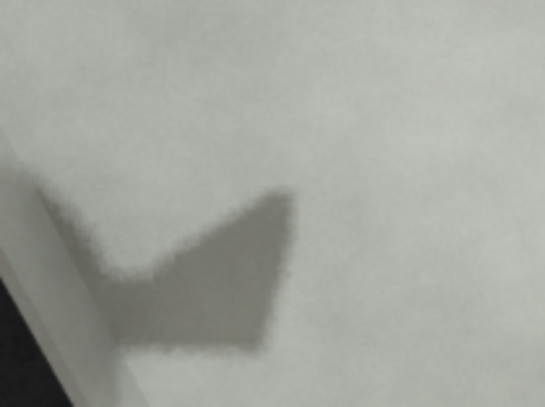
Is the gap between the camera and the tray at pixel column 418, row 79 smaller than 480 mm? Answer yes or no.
Yes.
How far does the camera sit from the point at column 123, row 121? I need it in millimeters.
264 mm.
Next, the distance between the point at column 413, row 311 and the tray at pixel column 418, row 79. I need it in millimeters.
66 mm.
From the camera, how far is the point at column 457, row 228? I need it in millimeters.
275 mm.
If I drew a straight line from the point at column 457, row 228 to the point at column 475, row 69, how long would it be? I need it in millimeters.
43 mm.
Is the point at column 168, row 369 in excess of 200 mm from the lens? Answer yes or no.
Yes.
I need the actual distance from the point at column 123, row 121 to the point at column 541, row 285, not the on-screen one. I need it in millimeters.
117 mm.
